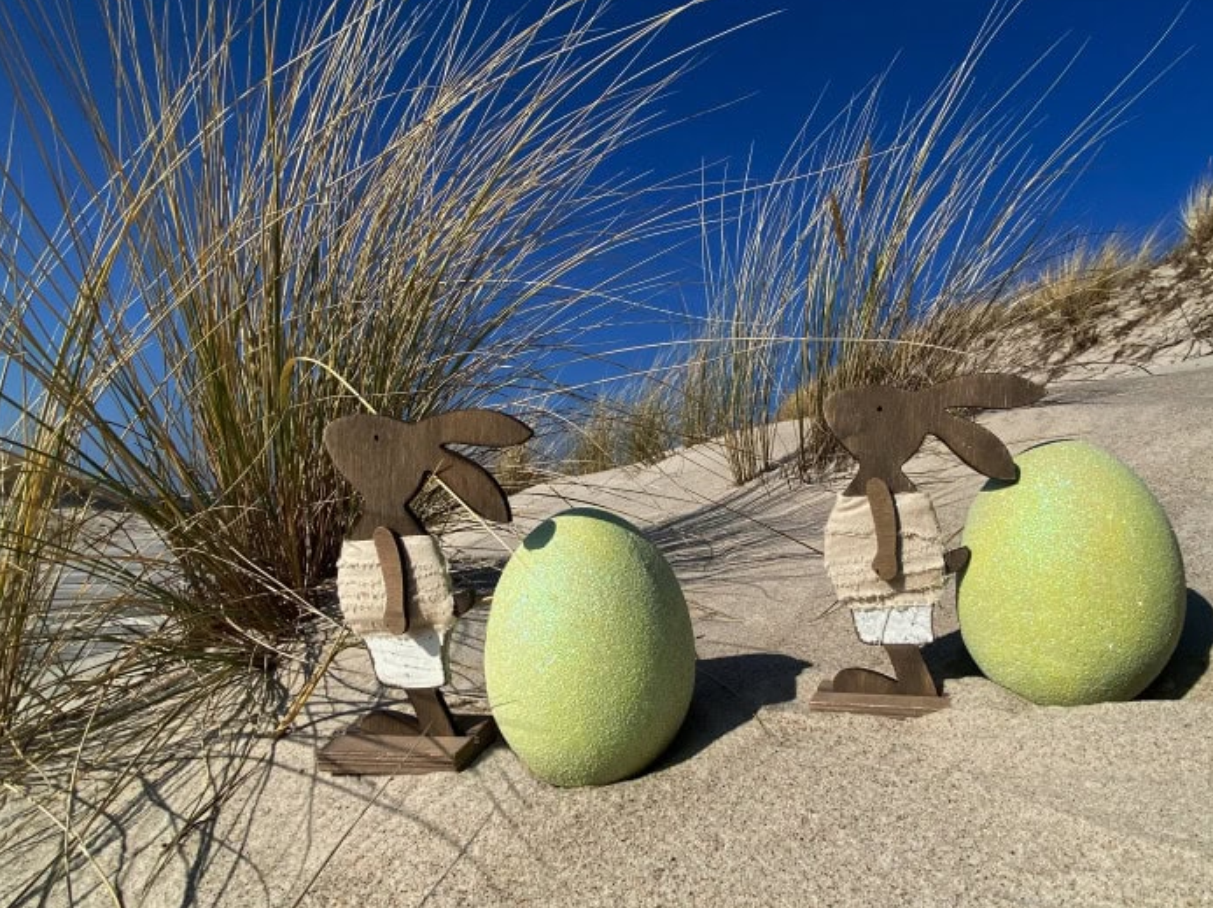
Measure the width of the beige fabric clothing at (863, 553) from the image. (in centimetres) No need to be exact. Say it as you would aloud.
Six centimetres
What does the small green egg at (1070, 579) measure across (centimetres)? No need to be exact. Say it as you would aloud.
Eleven centimetres
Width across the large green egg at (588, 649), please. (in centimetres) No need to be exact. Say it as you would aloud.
Ten centimetres
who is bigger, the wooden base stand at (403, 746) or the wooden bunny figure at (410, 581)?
The wooden bunny figure
